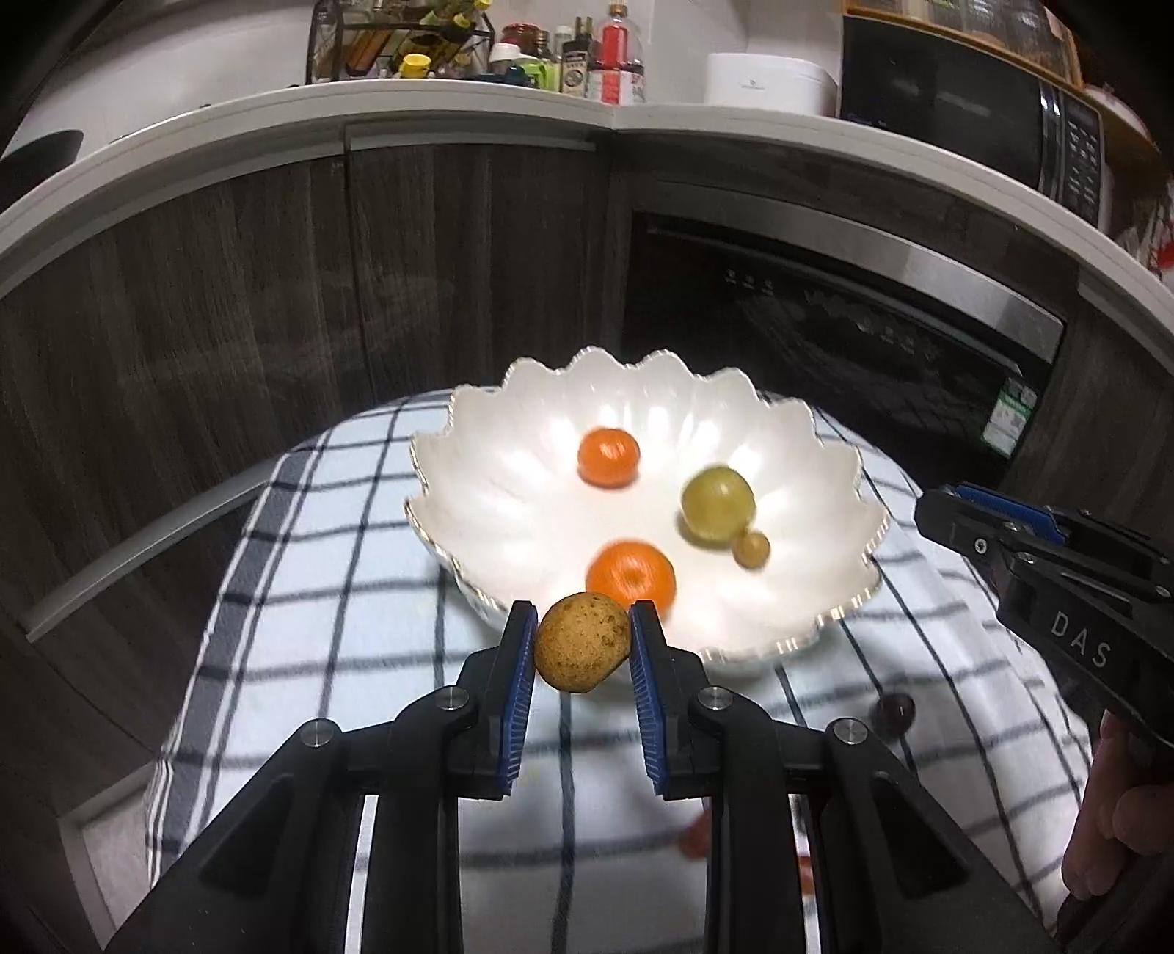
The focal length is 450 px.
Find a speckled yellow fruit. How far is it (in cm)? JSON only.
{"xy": [585, 637], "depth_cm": 10.4}
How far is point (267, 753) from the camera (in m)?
0.16
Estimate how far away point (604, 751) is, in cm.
18.5
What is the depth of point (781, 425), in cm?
32.1
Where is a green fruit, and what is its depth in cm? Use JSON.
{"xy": [719, 498], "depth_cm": 26.1}
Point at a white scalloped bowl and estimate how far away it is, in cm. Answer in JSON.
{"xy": [503, 511], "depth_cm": 29.2}
